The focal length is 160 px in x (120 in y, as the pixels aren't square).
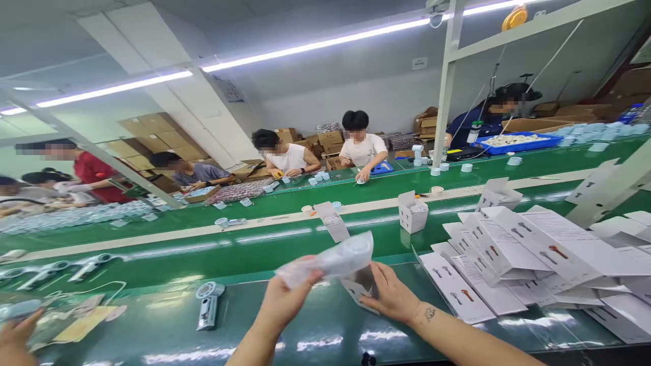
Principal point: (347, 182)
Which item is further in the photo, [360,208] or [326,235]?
[360,208]

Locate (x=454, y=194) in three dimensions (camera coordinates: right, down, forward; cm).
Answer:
(58.6, 8.6, 88.1)

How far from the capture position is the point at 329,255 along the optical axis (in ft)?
0.99

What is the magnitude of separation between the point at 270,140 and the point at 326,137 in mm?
2459

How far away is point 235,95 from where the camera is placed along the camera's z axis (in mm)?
3231

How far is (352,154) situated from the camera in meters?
1.55

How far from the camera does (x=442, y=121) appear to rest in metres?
0.91

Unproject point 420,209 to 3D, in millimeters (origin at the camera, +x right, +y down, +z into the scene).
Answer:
(274, 135, 607)

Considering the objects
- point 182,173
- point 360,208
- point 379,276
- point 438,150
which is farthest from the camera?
point 182,173

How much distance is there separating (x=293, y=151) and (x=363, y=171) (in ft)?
2.33

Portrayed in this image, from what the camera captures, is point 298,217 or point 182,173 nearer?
point 298,217

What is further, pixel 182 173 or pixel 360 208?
pixel 182 173

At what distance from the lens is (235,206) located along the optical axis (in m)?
1.35

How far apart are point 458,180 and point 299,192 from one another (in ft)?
3.96

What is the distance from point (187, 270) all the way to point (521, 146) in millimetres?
2332

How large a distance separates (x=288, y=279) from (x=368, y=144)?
133.5 cm

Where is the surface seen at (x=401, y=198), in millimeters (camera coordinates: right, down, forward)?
(209, 81, 625)

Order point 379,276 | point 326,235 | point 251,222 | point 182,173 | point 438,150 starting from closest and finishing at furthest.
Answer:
point 379,276, point 326,235, point 251,222, point 438,150, point 182,173

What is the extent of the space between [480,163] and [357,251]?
1197mm

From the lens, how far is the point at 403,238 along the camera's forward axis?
74.2cm

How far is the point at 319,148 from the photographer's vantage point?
3.67 meters

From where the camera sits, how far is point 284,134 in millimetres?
3590

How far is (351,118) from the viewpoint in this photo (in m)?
1.20
